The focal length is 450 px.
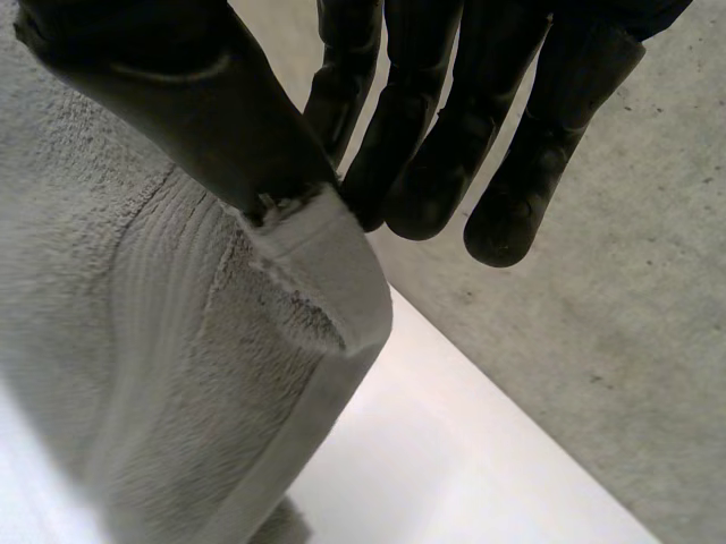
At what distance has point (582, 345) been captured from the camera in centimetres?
59.1

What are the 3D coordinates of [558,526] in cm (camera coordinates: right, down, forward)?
(21.7, 28.1, 48.2)

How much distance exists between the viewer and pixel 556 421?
61.9 centimetres

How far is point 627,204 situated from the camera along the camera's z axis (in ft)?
1.79

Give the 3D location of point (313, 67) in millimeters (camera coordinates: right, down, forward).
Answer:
(-80, -356, 789)

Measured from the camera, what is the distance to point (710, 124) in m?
0.49

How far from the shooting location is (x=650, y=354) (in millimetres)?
547

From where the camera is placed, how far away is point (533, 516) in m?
0.47

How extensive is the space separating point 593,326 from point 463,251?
0.668 ft

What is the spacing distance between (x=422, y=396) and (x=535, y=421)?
0.21 meters

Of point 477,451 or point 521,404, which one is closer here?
point 477,451

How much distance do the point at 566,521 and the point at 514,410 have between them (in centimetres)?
15.8

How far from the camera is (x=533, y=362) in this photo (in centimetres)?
62.9

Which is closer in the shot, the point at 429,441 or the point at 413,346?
the point at 429,441

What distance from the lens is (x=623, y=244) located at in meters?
0.55

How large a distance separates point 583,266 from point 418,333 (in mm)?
242

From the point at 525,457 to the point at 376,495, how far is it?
10.21 inches

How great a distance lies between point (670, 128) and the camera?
51.3 cm

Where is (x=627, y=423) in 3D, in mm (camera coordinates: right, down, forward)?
(345, 199, 569)

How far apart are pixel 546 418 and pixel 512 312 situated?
156 millimetres

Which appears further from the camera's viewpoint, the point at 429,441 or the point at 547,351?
the point at 547,351
